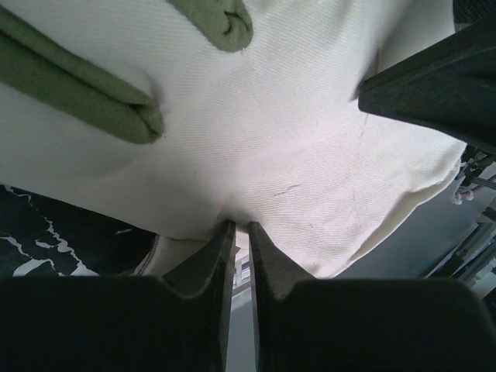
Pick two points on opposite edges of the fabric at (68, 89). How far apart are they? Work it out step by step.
Real size ≈ 1.5 cm
Edge pixels: (57, 108), (86, 61)
Apparent size = √((86 − 57)² + (108 − 61)²) = 55 px
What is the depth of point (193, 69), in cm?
9.5
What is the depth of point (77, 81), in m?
0.082
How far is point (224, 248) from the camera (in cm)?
10.7
